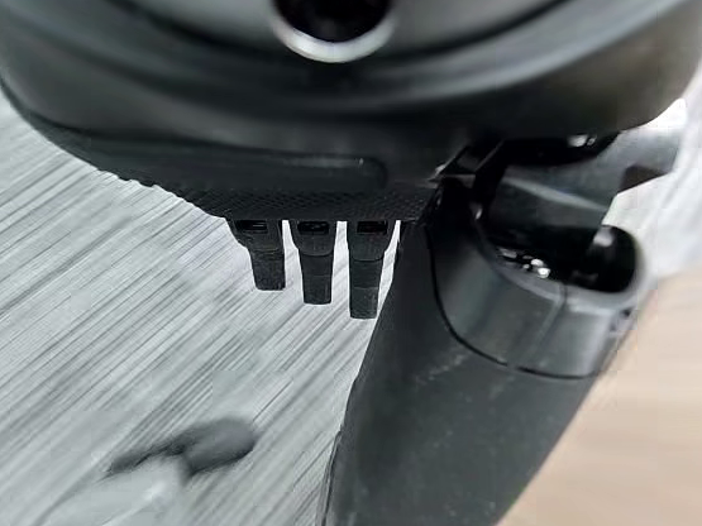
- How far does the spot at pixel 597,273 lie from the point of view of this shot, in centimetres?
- 6.4 cm
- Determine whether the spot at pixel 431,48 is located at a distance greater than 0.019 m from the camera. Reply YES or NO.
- YES
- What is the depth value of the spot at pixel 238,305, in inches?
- 21.5 in
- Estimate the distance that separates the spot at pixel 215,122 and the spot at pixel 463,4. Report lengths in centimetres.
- 3.4 cm
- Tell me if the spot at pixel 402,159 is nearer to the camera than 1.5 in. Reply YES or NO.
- NO
